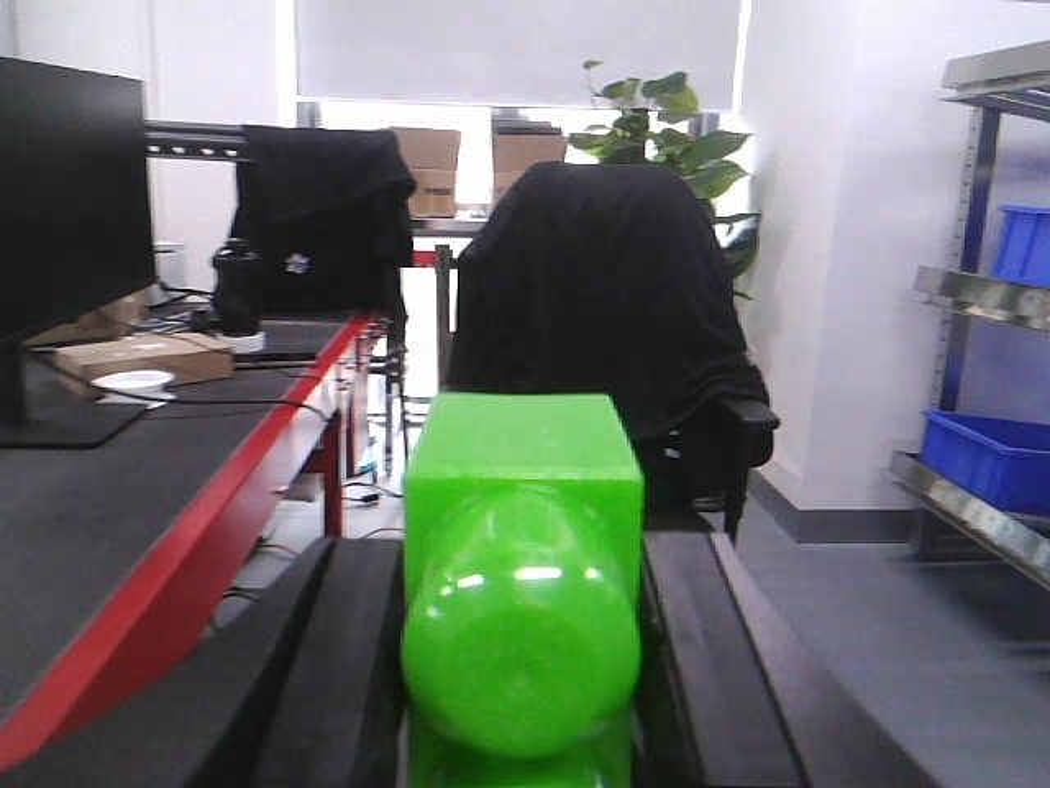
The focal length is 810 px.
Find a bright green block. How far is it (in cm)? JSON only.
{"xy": [522, 485], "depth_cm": 9.8}
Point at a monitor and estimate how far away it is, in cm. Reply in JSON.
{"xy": [74, 189], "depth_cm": 103.9}
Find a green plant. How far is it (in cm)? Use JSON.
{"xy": [629, 140], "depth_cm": 268.9}
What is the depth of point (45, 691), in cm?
54.1
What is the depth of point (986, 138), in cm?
213.9
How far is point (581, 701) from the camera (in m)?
0.08
